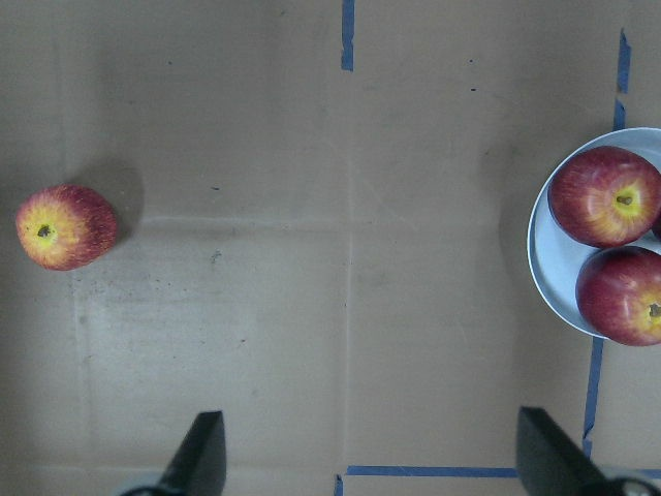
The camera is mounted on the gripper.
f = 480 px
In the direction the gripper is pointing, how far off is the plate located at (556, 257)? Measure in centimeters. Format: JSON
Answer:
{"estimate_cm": 26.5}
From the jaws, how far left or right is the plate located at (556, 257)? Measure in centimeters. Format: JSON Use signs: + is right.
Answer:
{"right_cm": 18.3}
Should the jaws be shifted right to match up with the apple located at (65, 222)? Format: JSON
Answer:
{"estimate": false}
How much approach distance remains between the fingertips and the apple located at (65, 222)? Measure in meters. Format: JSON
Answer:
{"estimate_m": 0.215}
